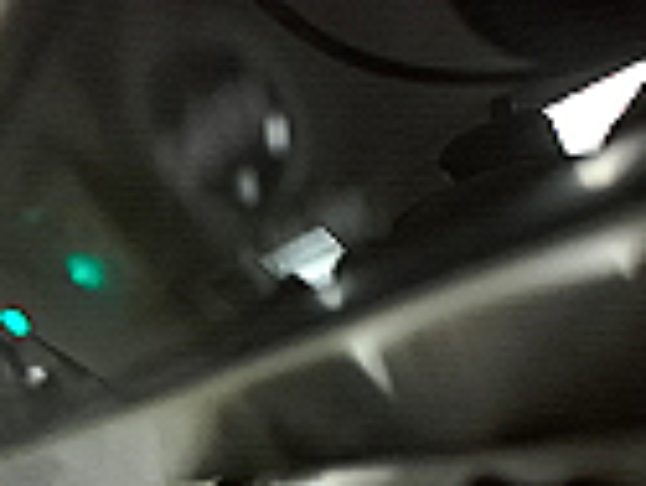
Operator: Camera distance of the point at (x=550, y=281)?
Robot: 7.3 centimeters
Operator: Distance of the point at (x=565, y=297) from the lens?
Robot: 7.2 centimeters
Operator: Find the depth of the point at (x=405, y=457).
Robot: 9.6 centimeters
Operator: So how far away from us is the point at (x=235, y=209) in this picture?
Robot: 12.0 centimeters
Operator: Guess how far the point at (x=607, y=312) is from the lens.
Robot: 7.0 centimeters
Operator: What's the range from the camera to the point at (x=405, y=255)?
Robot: 10.0 centimeters
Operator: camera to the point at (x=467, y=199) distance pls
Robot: 9.3 centimeters
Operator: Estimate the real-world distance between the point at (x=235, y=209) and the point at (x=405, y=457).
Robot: 7.0 centimeters
